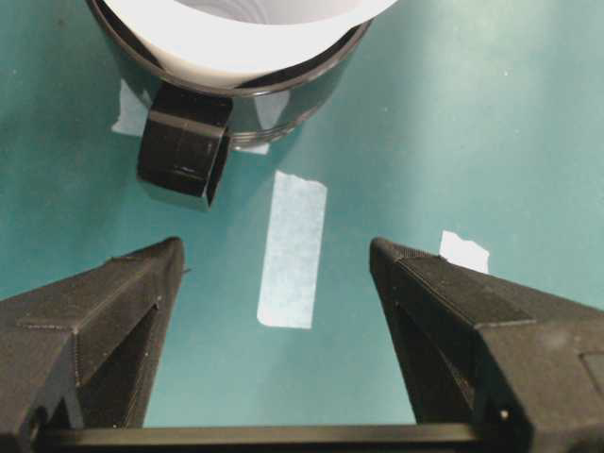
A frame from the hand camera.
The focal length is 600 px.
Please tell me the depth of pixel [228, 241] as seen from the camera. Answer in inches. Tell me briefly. Along the camera's viewing axis, pixel [228, 241] is 7.5 in out.
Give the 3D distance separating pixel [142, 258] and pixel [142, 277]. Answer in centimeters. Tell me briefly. Measured point to point, pixel [142, 258] and pixel [142, 277] are 1.2 cm apart.
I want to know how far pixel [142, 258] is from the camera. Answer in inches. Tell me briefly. The distance from the camera to pixel [142, 258] is 4.9 in.
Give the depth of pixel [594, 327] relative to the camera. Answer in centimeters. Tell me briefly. The estimated depth of pixel [594, 327] from the camera is 8.2 cm.
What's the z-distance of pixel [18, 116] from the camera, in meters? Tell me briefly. The z-distance from the camera to pixel [18, 116] is 0.189 m.
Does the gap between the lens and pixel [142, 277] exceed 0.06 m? Yep
